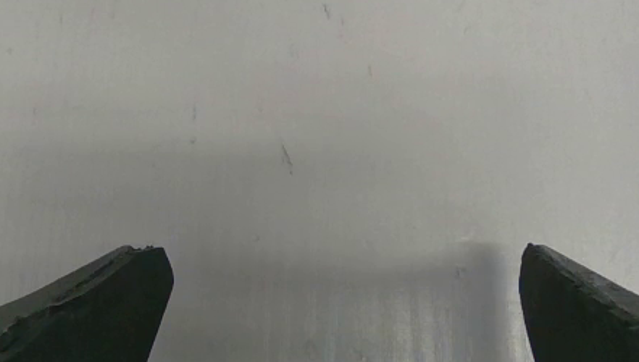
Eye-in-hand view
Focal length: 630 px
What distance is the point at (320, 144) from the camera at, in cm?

18.4 cm

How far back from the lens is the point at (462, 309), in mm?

167 mm

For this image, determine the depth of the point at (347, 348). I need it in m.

0.165 m

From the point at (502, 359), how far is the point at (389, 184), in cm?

5.6 cm

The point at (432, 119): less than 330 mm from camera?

Yes

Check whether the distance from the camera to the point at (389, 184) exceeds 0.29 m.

No

